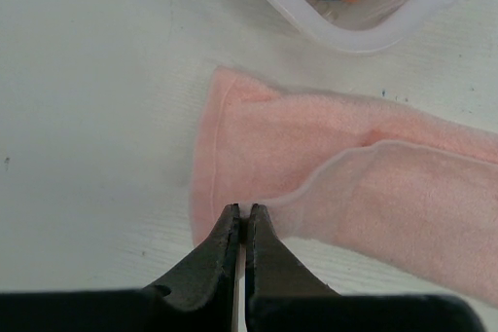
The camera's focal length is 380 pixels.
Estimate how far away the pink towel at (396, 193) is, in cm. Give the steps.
True size ≈ 11.5 cm
Opposite edges: (380, 259), (417, 111)
Apparent size = √((417 - 380)² + (259 - 111)²) = 153 px
Depth = focal length × true size / apparent size = 380 × 11.5 / 153 = 28.6 cm
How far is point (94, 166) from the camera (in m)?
0.295
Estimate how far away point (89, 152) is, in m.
0.296
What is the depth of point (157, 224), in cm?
29.3
